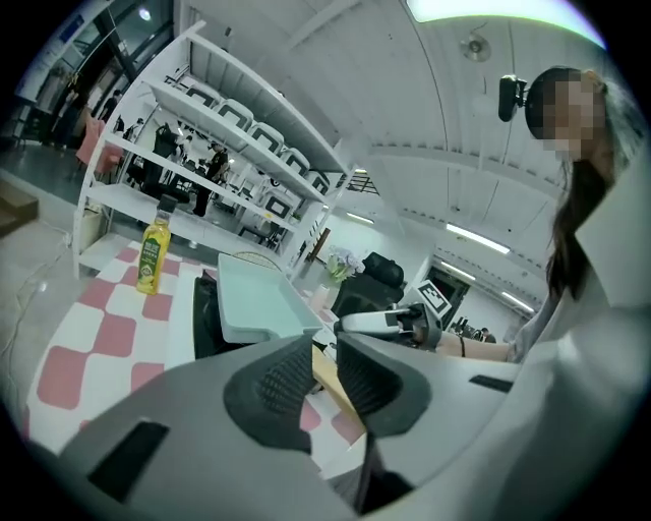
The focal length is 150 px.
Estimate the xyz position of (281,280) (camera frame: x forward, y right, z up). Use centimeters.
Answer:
(36.6, -10.9, -4.8)

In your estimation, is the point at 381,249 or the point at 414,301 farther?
the point at 381,249

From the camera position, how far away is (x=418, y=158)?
5.516 feet

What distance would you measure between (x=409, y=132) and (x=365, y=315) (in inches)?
98.26

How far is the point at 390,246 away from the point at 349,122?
3660mm

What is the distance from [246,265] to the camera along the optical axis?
31.2cm

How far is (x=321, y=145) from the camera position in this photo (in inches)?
49.79

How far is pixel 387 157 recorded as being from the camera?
2052 mm

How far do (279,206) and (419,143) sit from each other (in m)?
2.069

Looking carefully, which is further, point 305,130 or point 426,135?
point 426,135

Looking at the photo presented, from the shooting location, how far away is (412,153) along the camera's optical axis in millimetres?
1739

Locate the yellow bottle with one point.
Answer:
[153,256]

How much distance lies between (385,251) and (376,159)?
2.910m

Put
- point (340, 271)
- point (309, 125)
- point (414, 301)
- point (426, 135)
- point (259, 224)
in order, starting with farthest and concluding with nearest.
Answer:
1. point (259, 224)
2. point (426, 135)
3. point (309, 125)
4. point (340, 271)
5. point (414, 301)

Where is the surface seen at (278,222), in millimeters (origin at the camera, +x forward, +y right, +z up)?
(1325, -429, 345)

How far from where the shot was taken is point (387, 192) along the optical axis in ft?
10.242

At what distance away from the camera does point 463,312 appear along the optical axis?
14.570ft

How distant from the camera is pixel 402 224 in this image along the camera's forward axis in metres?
4.263
